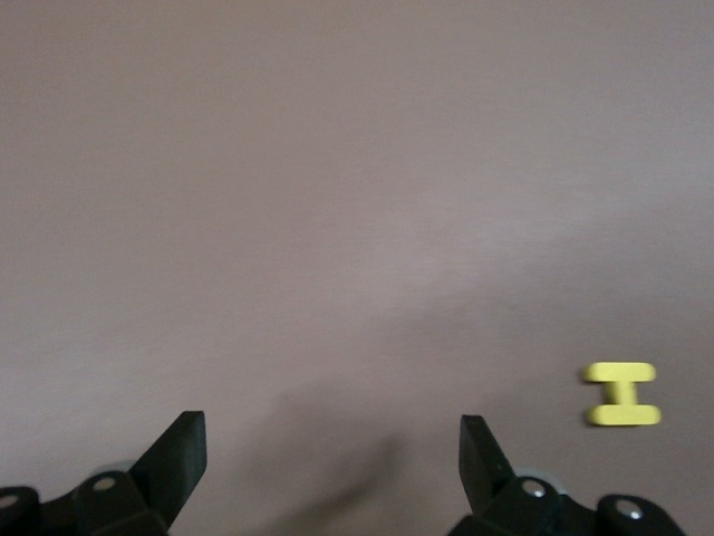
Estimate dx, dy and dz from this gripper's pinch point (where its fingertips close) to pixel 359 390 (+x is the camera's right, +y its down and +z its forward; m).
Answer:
(0.010, -0.007, 0.041)

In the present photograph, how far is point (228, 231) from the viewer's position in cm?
21.3

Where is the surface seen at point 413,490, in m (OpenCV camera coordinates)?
(0.024, 0.101, 0.198)

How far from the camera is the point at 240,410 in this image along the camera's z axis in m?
0.20

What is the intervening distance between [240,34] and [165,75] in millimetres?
47

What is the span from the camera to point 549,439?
210mm

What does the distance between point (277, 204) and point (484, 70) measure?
144 millimetres

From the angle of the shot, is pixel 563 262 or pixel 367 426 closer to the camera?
pixel 367 426

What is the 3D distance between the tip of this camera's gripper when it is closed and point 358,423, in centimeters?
4.0

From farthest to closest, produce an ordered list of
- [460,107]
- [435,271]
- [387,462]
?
[460,107] → [435,271] → [387,462]

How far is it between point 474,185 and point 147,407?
194 mm

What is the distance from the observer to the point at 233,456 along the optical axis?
7.59 inches

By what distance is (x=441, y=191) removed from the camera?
0.23 metres

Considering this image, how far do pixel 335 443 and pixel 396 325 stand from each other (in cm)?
6.2

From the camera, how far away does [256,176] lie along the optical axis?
220 mm

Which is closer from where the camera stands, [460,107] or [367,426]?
[367,426]

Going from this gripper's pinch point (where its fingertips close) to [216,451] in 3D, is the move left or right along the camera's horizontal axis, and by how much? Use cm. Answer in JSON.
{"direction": "left", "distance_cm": 5.4}

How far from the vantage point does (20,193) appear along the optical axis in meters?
0.20

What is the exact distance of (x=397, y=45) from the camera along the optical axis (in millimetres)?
245

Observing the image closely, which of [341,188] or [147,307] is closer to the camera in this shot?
[147,307]

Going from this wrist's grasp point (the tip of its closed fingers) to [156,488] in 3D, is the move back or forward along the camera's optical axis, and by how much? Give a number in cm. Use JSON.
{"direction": "back", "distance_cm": 4.9}

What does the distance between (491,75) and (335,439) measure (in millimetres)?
216

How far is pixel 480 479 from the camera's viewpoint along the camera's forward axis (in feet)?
0.41

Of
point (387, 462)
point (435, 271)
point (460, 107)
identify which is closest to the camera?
point (387, 462)

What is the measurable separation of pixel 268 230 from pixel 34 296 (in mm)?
110

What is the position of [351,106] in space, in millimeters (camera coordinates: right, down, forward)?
(-5, -90, 234)

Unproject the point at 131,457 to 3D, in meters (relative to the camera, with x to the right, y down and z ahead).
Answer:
(-0.101, 0.081, 0.188)
